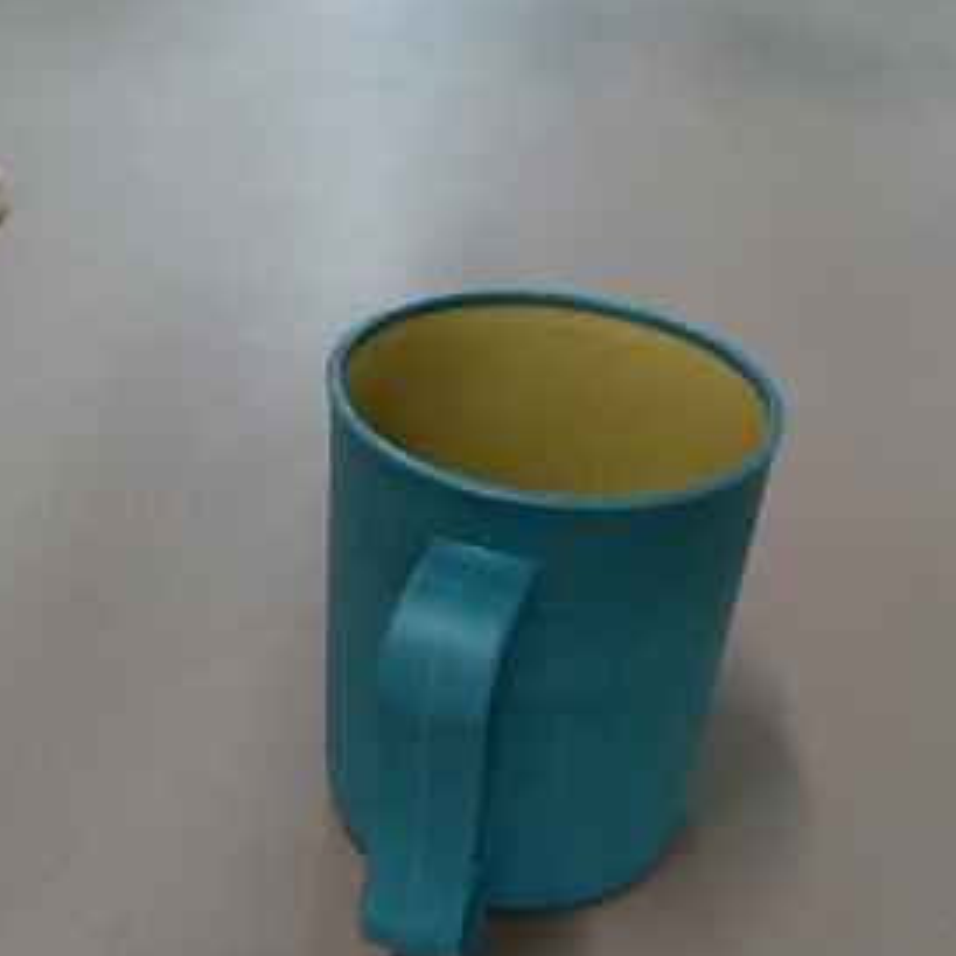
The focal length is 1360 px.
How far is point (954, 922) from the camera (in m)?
0.265
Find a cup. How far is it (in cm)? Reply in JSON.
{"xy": [551, 600], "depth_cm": 21.5}
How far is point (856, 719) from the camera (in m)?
0.317
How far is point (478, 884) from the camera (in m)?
0.230
